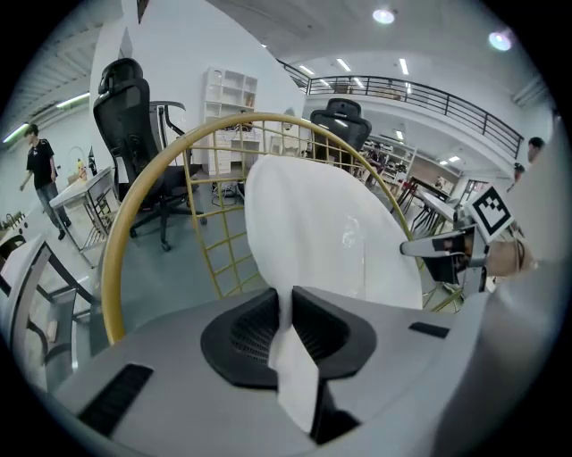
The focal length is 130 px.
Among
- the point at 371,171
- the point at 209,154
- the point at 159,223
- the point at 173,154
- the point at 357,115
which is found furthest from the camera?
the point at 209,154

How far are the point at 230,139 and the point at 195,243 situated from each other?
6.144 ft

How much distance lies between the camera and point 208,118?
1.748 meters

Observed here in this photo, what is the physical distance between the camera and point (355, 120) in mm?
821

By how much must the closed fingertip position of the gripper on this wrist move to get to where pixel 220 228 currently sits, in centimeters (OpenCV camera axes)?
(-52.3, -1.0, 91.6)

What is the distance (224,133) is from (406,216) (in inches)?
139.87

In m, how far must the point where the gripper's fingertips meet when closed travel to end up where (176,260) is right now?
0.927

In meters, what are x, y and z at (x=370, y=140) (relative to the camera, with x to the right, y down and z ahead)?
(2.955, -2.850, 3.690)

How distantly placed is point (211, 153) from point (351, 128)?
1984mm

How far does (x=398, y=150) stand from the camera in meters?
3.233

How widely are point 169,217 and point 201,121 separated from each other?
190.5 centimetres

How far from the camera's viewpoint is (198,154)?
2.081 m

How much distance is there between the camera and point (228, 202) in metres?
1.382

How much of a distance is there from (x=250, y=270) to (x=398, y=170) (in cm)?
482.9

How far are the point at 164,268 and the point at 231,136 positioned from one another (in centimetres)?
213.7

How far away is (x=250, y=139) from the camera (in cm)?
214.3

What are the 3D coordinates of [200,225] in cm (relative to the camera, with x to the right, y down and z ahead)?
(-69.4, 1.5, 101.4)

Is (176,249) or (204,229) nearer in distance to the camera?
(176,249)

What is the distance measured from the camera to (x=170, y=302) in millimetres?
497

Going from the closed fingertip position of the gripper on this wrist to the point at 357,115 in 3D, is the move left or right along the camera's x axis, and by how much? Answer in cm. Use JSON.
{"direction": "right", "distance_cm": 56.8}

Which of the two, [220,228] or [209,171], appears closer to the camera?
[220,228]

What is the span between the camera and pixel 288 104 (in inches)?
105.63

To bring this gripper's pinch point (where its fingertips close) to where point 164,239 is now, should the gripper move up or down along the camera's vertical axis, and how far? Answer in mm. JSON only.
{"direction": "down", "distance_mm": 55}

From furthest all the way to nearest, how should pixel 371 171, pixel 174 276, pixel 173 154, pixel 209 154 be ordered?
pixel 209 154 → pixel 174 276 → pixel 371 171 → pixel 173 154

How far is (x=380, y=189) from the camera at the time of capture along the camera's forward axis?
343.8cm

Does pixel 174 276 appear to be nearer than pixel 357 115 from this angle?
Yes

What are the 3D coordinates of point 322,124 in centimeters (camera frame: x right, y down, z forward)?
(32.2, -84.0, 96.0)
